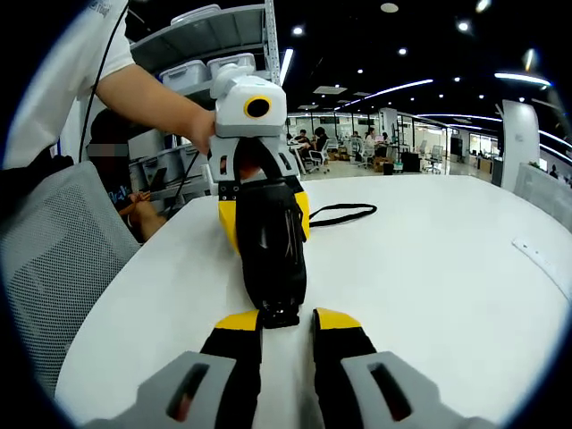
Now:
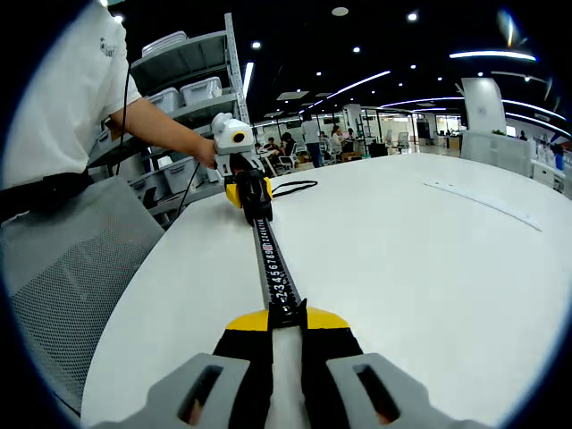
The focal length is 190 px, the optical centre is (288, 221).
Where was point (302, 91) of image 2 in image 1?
[340, 87]
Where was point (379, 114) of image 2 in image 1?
[414, 123]
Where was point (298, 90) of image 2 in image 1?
[337, 86]
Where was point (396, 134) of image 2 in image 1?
[430, 146]
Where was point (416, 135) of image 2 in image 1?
[448, 150]
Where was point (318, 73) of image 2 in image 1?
[359, 71]
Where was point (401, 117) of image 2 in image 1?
[436, 129]
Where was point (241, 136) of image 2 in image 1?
[264, 106]
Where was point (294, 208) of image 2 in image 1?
[349, 270]
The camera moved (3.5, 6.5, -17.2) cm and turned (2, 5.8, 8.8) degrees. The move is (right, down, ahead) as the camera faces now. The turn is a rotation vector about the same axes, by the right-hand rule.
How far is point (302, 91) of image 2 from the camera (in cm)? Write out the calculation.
Same point in image 1: (340, 87)
Lens distortion: too large to triangulate
Estimated depth ~ 466.3 cm
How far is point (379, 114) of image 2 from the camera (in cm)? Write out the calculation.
Same point in image 1: (414, 123)
Lens distortion: too large to triangulate
Estimated depth ~ 513.4 cm
